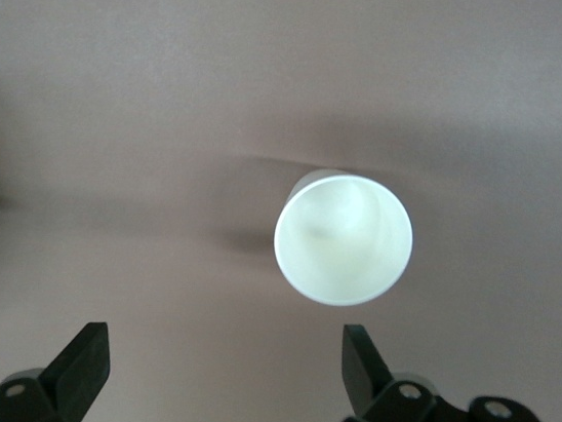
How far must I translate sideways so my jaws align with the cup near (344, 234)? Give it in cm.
8.2 cm to the right.
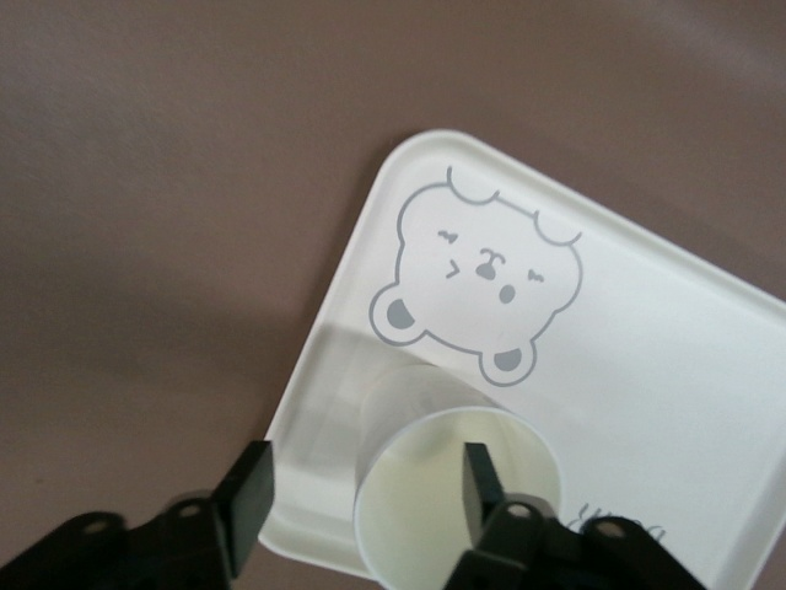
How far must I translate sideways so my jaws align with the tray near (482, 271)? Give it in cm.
5.2 cm to the right.
